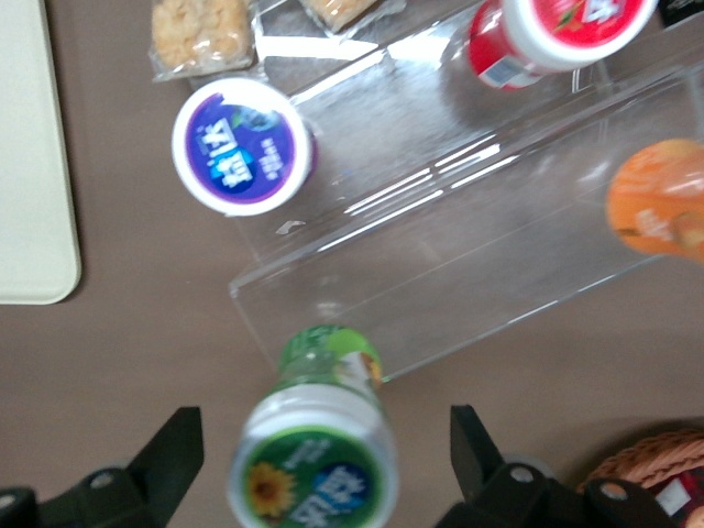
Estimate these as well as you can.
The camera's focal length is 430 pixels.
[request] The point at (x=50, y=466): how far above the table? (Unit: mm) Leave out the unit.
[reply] 0
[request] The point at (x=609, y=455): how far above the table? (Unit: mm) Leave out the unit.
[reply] 0
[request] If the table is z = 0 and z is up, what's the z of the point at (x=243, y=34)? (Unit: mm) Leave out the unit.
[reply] 55
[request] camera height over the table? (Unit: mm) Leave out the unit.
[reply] 347
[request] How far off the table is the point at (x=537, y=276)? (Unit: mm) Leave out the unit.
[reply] 147
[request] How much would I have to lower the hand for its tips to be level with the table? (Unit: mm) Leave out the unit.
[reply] 206
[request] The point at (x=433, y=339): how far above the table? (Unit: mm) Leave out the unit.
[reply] 145
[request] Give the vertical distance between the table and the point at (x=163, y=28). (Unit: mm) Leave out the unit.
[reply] 51
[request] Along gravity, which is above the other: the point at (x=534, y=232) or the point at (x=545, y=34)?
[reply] point at (x=545, y=34)
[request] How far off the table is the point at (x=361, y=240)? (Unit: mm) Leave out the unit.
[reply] 146
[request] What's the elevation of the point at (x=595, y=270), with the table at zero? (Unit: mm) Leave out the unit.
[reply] 148
